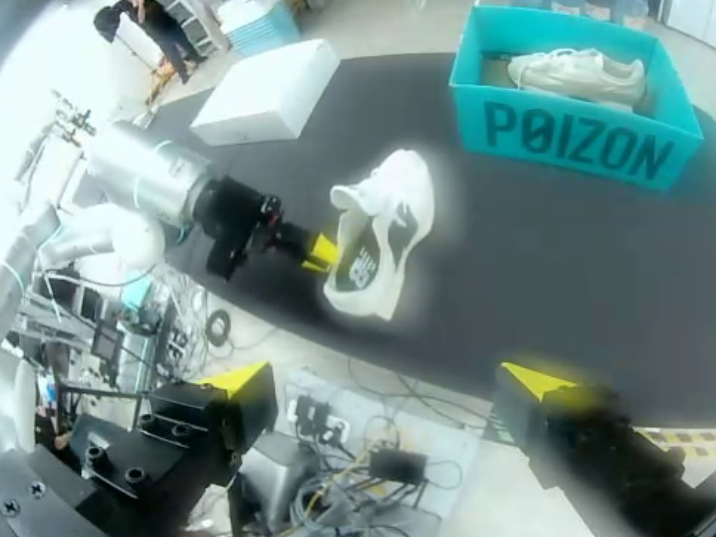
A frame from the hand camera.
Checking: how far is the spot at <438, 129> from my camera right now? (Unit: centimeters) 54.4 centimeters
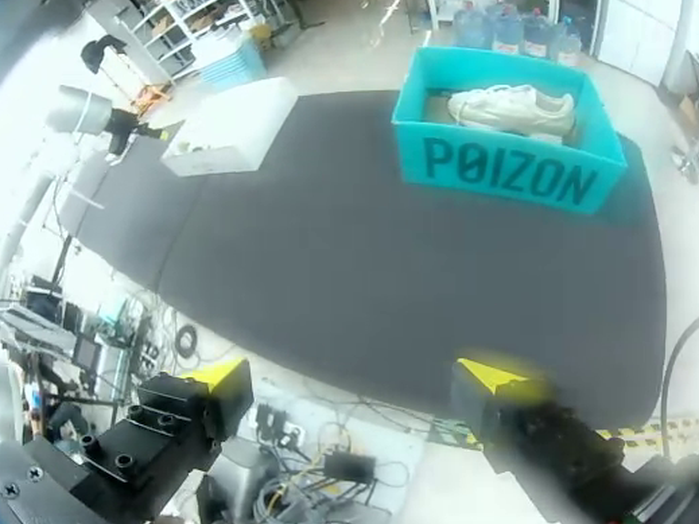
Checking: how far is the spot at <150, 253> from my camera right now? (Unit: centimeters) 72.5 centimeters
